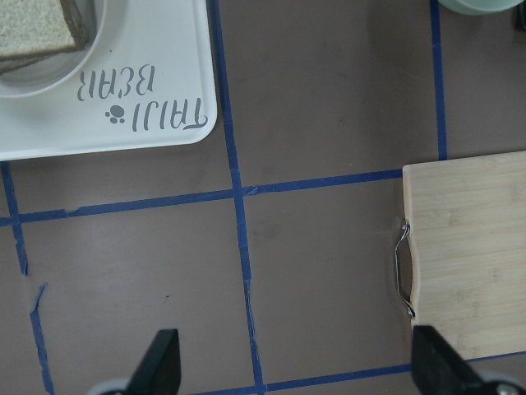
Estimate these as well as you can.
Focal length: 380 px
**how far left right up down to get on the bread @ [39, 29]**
It needs 0.224 m left and 0.192 m up.

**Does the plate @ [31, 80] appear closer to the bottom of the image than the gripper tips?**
No.

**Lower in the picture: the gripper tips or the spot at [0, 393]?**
In the picture, the spot at [0, 393] appears lower than the gripper tips.

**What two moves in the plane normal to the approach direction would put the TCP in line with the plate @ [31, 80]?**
0.254 m left and 0.152 m up to line up with the plate @ [31, 80].

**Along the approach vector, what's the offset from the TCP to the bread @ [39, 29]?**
0.217 m forward.

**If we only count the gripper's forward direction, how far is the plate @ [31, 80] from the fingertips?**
0.252 m more.

